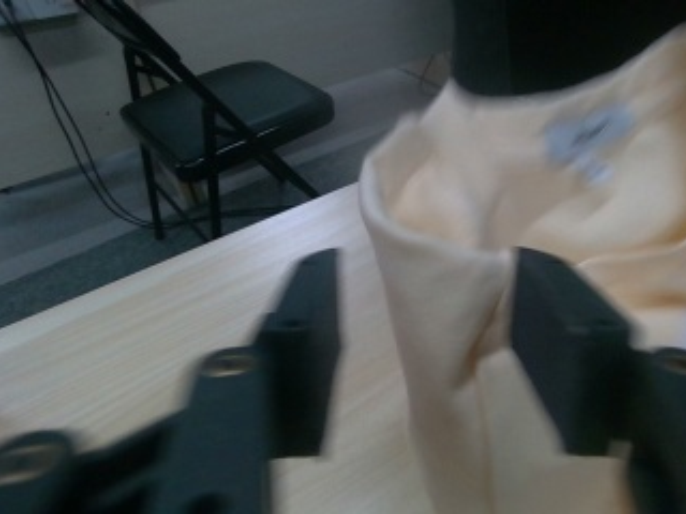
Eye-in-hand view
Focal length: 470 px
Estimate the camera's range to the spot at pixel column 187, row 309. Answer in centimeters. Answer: Seen from the camera, the spot at pixel column 187, row 309 lies at a depth of 28.7 cm.
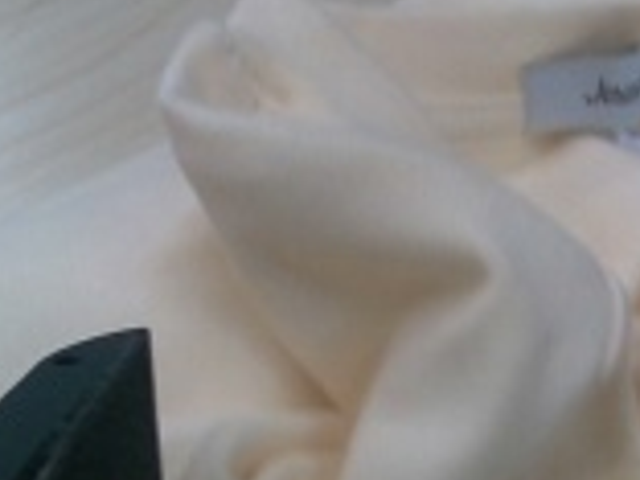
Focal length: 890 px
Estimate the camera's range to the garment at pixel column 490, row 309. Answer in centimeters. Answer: Seen from the camera, the garment at pixel column 490, row 309 lies at a depth of 9.6 cm.
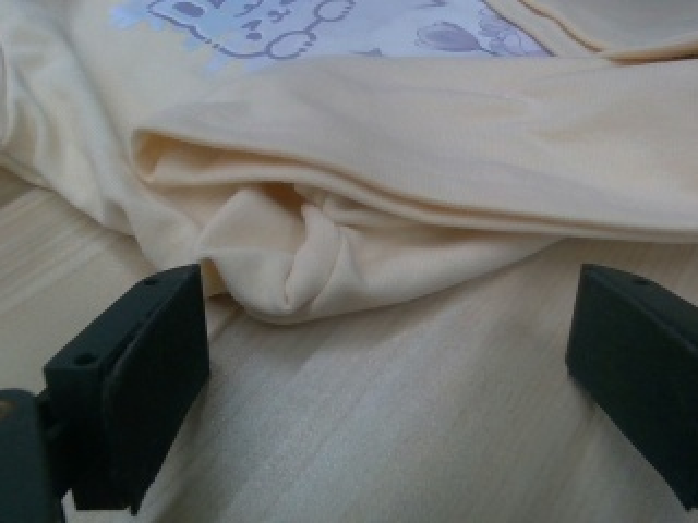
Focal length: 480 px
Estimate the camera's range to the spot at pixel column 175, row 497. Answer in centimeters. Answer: Seen from the camera, the spot at pixel column 175, row 497 lies at a depth of 8.6 cm.
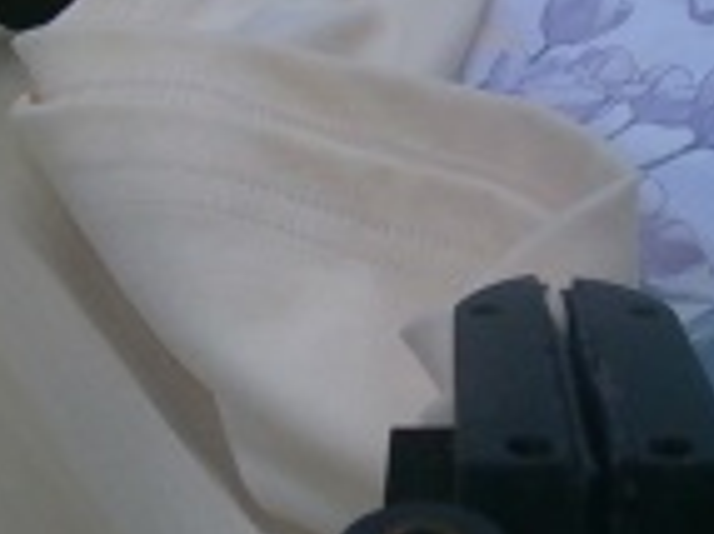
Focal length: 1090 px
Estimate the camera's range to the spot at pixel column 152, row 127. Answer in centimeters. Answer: Seen from the camera, the spot at pixel column 152, row 127 lies at a depth of 19.4 cm.
